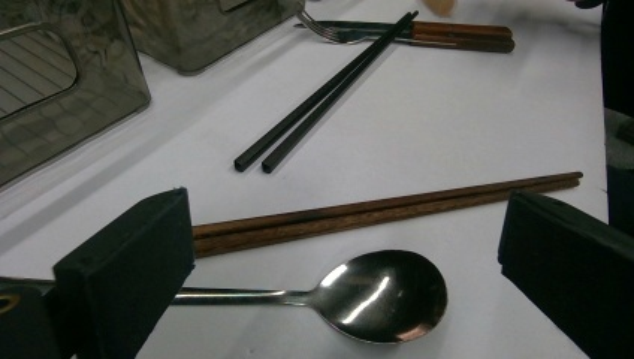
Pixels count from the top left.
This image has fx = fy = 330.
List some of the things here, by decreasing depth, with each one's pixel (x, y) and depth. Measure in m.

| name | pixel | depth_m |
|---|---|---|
| knife with wooden handle | [416, 27] | 0.290 |
| fork with wooden handle | [419, 33] | 0.283 |
| black chopstick | [326, 94] | 0.222 |
| transparent gray plastic bin | [187, 36] | 0.203 |
| transparent gray plastic bin | [71, 69] | 0.150 |
| brown wooden chopstick | [235, 235] | 0.148 |
| silver metal spoon | [389, 296] | 0.134 |

